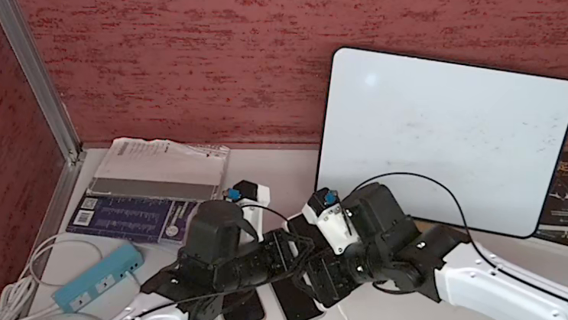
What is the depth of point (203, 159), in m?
1.179
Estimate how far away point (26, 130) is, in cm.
109.1
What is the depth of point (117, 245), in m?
1.053
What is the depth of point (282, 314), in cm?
97.0
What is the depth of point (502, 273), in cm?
57.1
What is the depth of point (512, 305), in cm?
54.9
